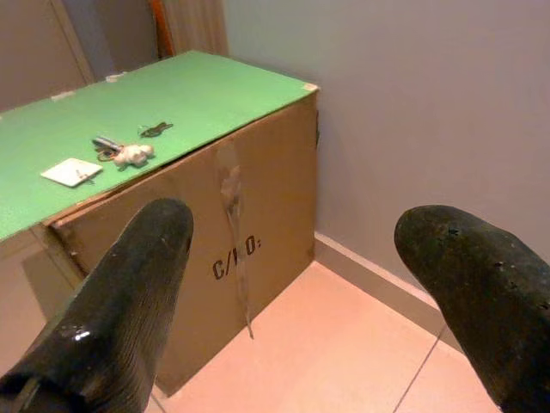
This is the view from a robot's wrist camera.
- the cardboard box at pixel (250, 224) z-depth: 67.2 cm
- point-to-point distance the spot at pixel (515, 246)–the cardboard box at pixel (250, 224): 60.9 cm
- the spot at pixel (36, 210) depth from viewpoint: 42.6 cm
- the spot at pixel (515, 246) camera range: 7.1 cm
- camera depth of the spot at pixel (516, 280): 6.4 cm
